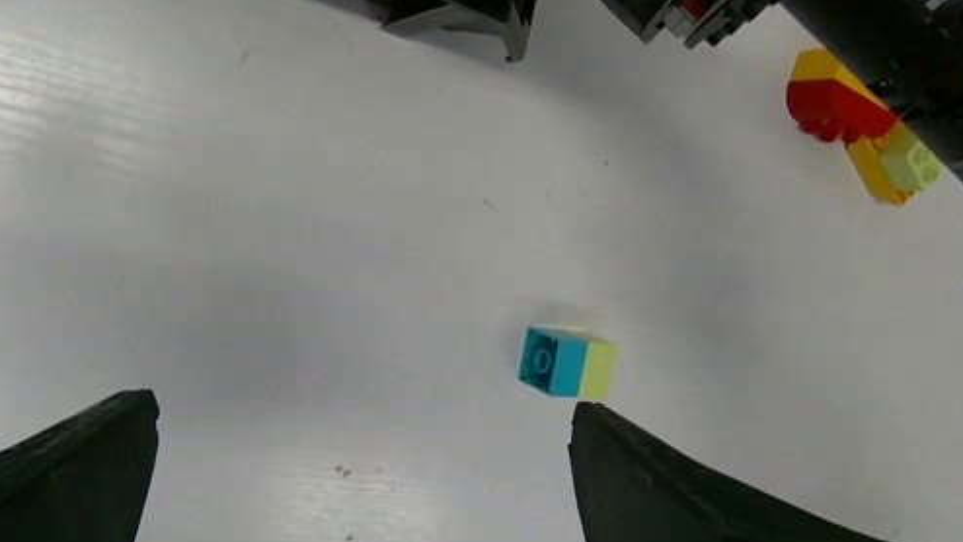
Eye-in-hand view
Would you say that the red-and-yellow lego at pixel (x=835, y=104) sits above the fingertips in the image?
yes

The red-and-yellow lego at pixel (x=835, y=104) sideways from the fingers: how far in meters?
right: 0.265

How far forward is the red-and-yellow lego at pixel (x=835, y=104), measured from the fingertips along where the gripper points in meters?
0.305

